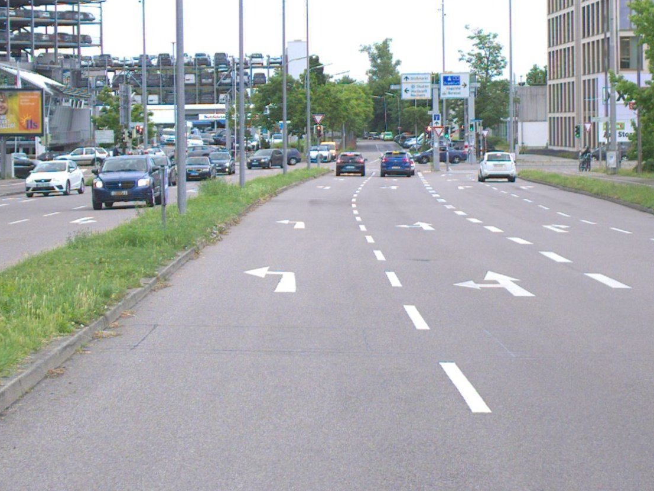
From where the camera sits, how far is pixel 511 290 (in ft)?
79.5

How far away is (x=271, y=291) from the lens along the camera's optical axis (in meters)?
23.3

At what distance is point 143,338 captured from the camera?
17.1 meters

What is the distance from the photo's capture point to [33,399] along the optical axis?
12.8 m

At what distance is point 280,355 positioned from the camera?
1588 centimetres

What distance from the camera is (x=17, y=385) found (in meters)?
12.5

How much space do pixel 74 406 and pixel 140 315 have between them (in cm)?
665

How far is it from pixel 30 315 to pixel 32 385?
3627 millimetres

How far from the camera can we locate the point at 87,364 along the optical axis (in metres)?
15.0

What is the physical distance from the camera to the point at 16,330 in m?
14.4

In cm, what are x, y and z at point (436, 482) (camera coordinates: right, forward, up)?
(54, 993, -115)

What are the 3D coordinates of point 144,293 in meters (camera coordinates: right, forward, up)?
(-1.89, 20.95, -0.49)

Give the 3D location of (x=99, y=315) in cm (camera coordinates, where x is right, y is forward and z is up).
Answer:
(-192, 1712, -59)

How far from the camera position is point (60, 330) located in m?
15.4
